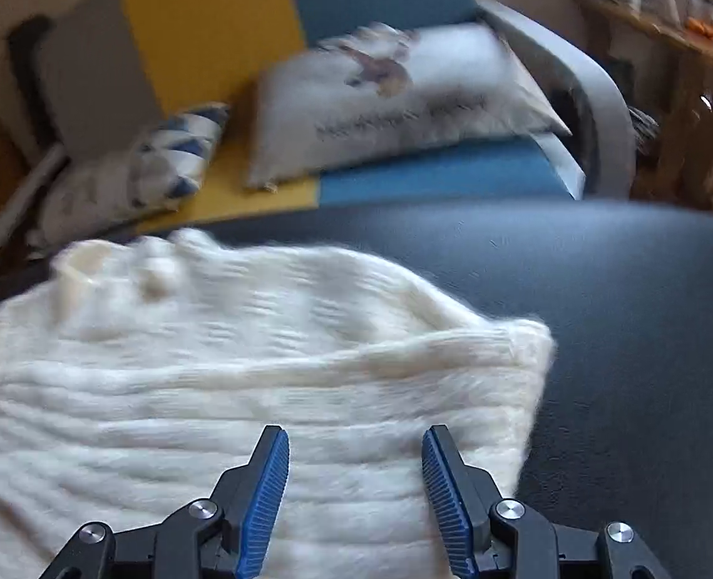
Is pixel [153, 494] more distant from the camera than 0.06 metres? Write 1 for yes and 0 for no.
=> 1
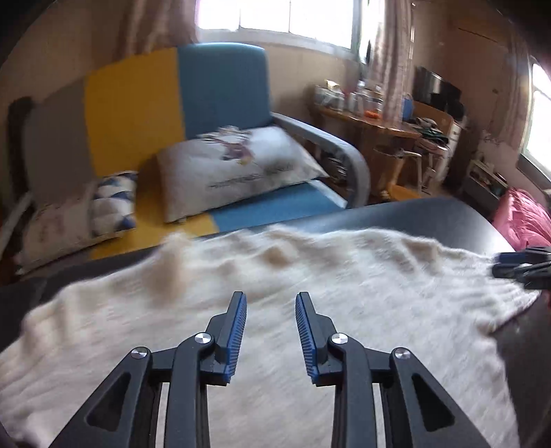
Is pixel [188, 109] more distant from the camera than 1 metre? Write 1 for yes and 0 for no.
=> 0
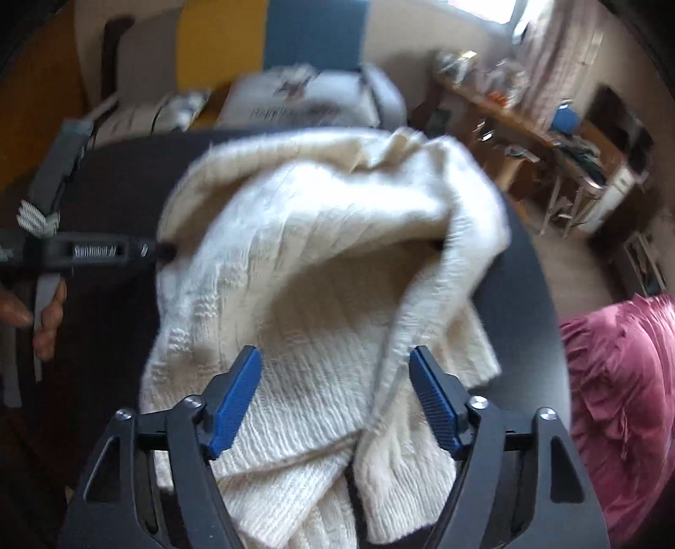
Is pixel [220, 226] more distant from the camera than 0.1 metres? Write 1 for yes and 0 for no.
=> 1
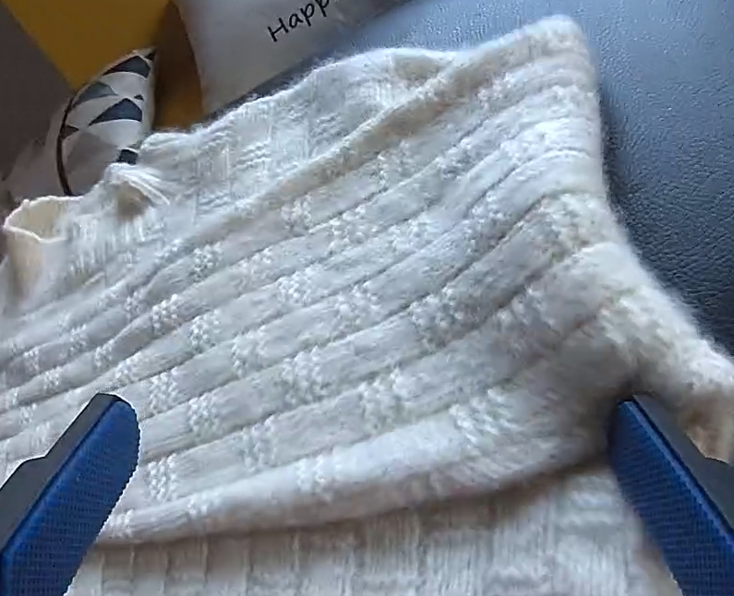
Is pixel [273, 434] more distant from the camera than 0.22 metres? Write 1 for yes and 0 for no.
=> 0
